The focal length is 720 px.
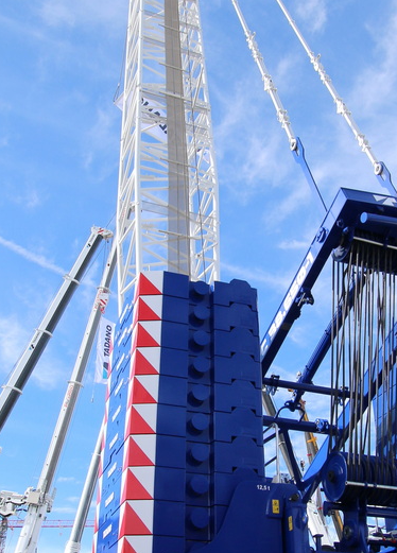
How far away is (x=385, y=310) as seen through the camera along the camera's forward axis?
11720mm

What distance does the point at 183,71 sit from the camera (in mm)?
23537

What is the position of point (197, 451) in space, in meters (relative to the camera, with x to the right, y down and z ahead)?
(-0.01, 2.59, 10.35)

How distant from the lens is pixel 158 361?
35.9ft

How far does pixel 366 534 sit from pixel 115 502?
3.73 m

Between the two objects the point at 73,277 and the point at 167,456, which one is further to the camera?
the point at 73,277

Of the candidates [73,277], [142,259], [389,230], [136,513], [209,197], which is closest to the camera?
[136,513]

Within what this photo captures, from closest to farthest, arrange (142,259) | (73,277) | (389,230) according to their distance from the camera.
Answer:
(389,230), (142,259), (73,277)

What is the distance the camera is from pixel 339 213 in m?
11.5

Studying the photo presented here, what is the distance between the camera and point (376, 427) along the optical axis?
11367 millimetres

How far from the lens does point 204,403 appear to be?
10815 mm

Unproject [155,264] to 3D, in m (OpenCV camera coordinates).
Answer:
(-1.09, -0.24, 18.63)

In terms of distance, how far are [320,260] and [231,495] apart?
427cm

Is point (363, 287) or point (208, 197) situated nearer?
point (363, 287)

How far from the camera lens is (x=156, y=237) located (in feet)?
63.8

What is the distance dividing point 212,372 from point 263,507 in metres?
2.28

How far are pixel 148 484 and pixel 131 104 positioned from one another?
49.1 ft

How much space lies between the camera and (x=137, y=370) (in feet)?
35.4

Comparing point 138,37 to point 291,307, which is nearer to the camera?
point 291,307

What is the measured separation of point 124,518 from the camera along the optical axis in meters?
9.54

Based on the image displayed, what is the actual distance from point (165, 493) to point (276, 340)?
4.70 meters

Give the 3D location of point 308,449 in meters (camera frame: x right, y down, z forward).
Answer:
(3.39, 5.36, 21.59)

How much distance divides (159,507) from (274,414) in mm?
5480
